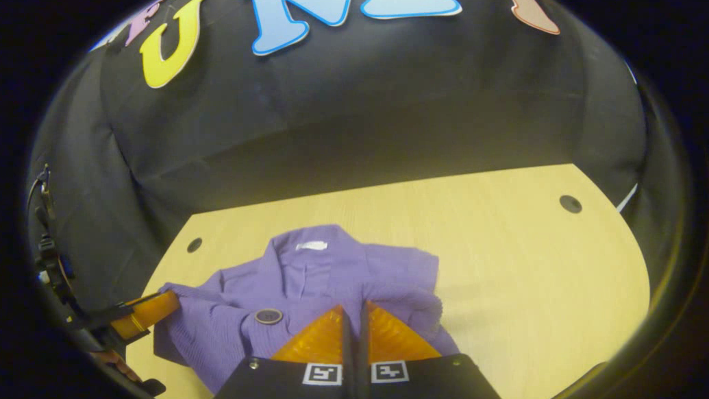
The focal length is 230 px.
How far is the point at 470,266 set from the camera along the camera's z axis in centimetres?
25.0

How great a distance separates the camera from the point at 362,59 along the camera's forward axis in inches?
11.02

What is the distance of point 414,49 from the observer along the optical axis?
0.256 meters

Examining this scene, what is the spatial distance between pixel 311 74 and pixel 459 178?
35.2 centimetres

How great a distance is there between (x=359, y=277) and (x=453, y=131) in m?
0.317

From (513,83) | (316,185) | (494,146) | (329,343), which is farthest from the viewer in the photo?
(316,185)

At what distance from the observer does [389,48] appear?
10.25 inches

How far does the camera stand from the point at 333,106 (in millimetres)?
343

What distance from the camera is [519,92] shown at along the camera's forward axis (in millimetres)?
269

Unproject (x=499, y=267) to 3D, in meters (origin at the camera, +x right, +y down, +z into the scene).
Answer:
(0.192, 0.100, 0.233)

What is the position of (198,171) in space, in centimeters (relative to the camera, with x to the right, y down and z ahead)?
(-41.5, -9.0, 47.6)

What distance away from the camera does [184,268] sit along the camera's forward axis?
380mm

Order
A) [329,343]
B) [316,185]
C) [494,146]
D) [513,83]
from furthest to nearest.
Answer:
1. [316,185]
2. [494,146]
3. [513,83]
4. [329,343]

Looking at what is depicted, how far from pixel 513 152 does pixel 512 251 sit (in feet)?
0.810

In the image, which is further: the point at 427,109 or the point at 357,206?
the point at 357,206

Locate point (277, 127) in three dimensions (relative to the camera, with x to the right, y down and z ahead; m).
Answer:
(-0.146, -0.157, 0.379)

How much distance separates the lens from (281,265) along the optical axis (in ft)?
1.029

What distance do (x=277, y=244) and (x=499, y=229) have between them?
354mm

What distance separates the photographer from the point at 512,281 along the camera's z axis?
209mm

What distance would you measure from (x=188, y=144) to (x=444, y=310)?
64.4 centimetres

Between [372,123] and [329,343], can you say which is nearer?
[329,343]

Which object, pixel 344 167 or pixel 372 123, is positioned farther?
pixel 344 167

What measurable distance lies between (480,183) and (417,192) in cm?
13.1
